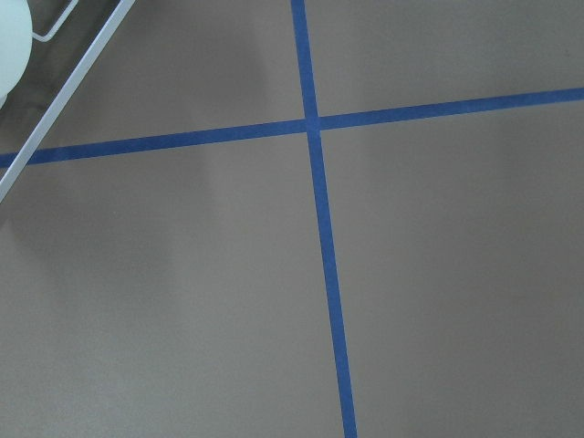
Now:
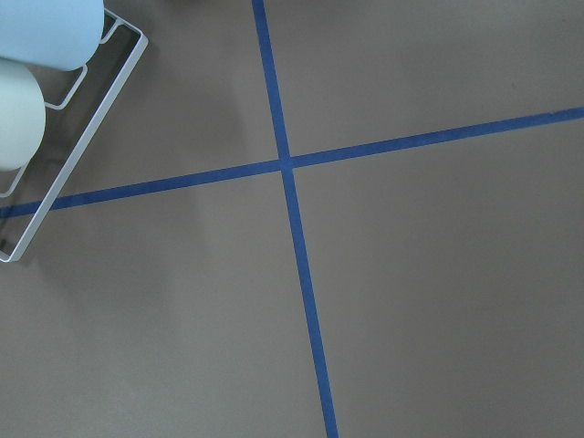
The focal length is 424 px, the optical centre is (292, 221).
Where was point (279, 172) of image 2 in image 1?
[305, 134]
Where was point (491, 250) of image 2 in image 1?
[533, 234]
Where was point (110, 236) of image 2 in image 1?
[101, 199]
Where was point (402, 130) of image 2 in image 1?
[446, 93]
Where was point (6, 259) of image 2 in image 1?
out of view
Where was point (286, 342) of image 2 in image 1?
[304, 329]
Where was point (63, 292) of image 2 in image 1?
[41, 263]
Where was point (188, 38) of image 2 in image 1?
out of view
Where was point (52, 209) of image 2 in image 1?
[30, 163]
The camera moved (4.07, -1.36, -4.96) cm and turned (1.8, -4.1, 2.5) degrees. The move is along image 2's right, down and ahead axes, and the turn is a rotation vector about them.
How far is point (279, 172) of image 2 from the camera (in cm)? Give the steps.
Match in image 1: (305, 134)
Lens distortion: small
Corrected for the turn = (305, 134) rotated by (-1.8, 4.1, -2.5) degrees = (332, 146)
Disparity in x = 332 - 279 = 53 px
Pixels from centre = 332 - 292 = 40 px
Depth = (focal length * move right - pixels from centre * move ahead) / disparity = (424 * 4.07 - 40 * (-4.96)) / 53 = (1725.68 - (-198.4)) / 53 = 1924.08 / 53 = 36.3 cm
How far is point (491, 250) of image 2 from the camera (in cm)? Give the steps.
Match in image 1: (533, 234)
Lens distortion: small
Corrected for the turn = (533, 234) rotated by (-1.8, 4.1, -2.5) degrees = (576, 237)
Disparity in x = 576 - 491 = 85 px
Pixels from centre = 576 - 292 = 284 px
Depth = (focal length * move right - pixels from centre * move ahead) / disparity = (424 * 4.07 - 284 * (-4.96)) / 85 = (1725.68 - (-1408.64)) / 85 = 3134.32 / 85 = 36.9 cm
